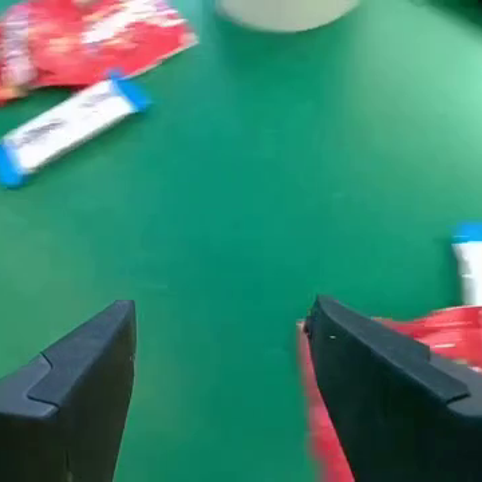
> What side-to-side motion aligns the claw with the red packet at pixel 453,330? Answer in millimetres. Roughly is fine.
right by 111
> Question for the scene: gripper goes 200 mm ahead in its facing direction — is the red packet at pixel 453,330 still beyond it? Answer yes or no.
no
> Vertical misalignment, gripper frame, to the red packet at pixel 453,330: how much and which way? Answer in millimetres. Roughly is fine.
down by 51
